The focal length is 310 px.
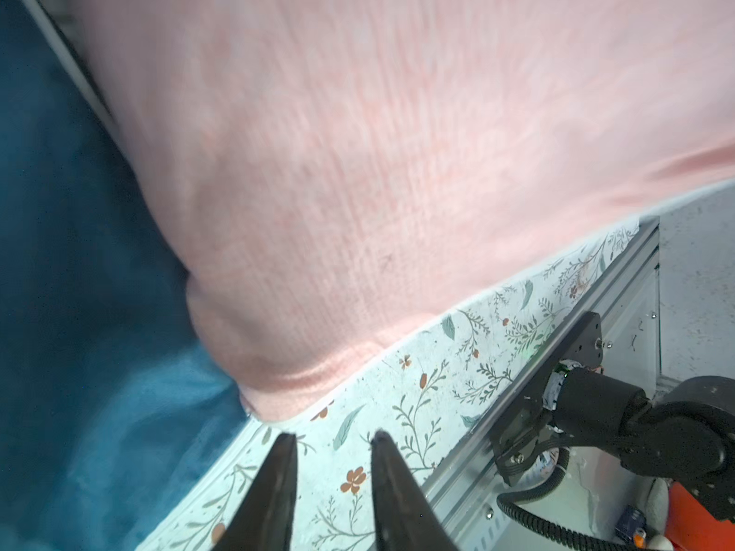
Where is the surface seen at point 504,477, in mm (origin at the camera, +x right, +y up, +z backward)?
(121, -170, -287)

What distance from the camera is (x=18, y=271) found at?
9.0 cm

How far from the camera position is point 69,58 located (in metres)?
0.089

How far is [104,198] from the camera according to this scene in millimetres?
101

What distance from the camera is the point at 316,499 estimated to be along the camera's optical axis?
17.9 cm

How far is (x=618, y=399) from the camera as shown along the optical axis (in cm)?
29.4

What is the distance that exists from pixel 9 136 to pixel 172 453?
4.86 inches

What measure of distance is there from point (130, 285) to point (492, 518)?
347 mm

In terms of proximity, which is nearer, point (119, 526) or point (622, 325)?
point (119, 526)

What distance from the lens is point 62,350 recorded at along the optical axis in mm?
101

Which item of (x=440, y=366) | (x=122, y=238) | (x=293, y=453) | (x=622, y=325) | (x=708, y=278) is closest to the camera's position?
(x=293, y=453)

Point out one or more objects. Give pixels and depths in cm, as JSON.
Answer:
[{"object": "floral tabletop", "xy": [398, 396], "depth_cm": 20.8}, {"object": "blue pillowcase", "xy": [15, 286], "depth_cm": 9.1}]

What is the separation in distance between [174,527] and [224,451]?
0.120ft

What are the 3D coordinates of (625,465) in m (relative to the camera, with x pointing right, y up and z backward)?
(0.220, -0.152, -0.283)

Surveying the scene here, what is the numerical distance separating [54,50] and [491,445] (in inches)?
13.75

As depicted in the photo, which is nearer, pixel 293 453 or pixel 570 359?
pixel 293 453

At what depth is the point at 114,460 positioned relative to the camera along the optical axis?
11.7 centimetres

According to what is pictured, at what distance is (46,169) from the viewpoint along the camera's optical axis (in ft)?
0.297
